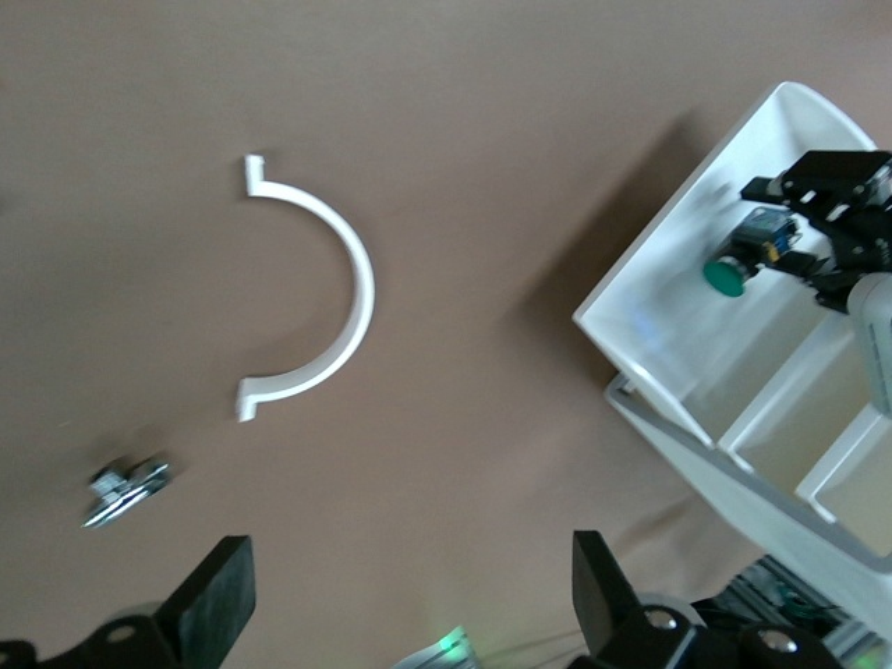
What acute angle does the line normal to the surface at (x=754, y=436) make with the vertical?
about 18°
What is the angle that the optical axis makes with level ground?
about 59°
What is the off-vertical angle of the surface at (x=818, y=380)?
about 73°
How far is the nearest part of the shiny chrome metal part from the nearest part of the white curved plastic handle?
about 6.4 cm
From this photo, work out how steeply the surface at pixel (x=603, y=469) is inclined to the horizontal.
about 0°
